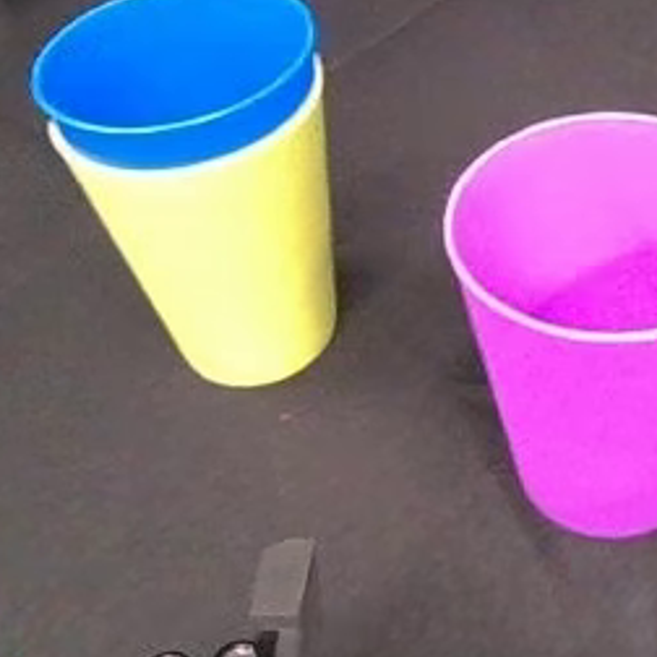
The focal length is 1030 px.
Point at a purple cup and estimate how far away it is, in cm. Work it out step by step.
Position in the image: (611, 235)
Endpoints: (524, 486), (651, 119)
Span in the image = sqrt((651 - 524)**2 + (486 - 119)**2) = 388 px
Actual span ~ 8.7 cm
Depth = focal length * actual span / span in the image = 1030 * 8.7 / 388 = 23.1 cm
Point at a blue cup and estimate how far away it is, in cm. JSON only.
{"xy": [175, 74], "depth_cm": 26.1}
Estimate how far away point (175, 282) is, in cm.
24.4
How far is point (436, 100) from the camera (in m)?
0.37
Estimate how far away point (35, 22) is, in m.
0.44
